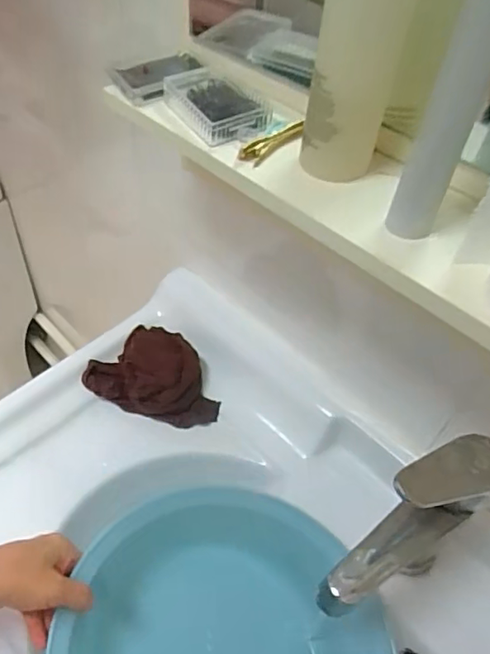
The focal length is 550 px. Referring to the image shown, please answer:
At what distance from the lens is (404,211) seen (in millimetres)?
355

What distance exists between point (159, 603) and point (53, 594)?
0.478 ft

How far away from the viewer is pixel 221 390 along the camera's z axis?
64.1 centimetres

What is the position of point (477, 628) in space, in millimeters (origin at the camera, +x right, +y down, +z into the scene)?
(203, 272, 502)

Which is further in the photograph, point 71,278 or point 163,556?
point 71,278

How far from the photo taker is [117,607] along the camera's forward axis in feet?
1.594

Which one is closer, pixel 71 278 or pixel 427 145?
pixel 427 145

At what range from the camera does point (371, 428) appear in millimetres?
579

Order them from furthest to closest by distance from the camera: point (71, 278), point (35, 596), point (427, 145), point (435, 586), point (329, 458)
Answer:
1. point (71, 278)
2. point (329, 458)
3. point (435, 586)
4. point (35, 596)
5. point (427, 145)

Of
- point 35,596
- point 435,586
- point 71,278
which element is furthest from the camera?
point 71,278

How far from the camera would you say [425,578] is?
1.711 ft

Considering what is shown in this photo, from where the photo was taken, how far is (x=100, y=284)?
4.538 feet

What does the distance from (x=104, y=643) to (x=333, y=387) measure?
1.114 ft

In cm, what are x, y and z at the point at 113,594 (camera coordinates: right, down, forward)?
(-12.4, 25.3, 48.6)

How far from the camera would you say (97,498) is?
57.3 cm

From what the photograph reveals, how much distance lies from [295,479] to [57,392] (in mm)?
287

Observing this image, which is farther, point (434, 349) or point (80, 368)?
point (80, 368)

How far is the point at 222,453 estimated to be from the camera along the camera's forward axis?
602 mm

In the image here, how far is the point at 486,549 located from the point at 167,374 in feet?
1.134

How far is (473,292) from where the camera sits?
1.077 feet

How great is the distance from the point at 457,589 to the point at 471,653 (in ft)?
0.177

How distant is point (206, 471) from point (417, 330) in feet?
0.862

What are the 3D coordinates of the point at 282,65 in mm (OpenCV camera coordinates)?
(25, -204, 462)
